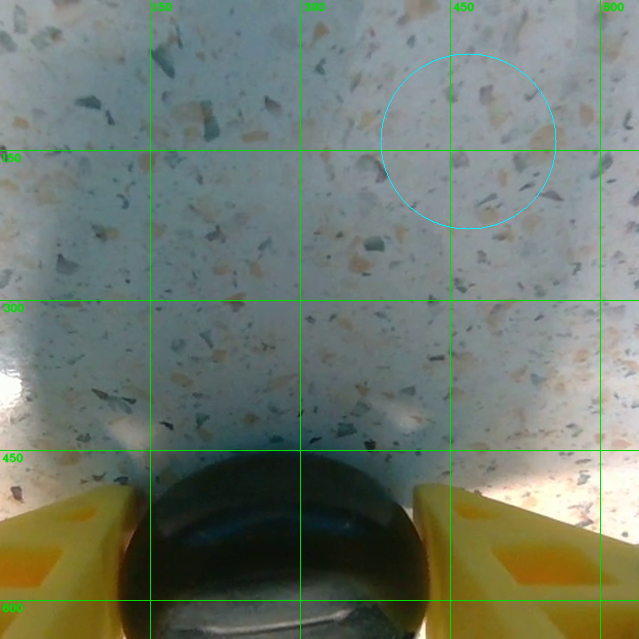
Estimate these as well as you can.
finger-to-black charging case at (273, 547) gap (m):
0.018
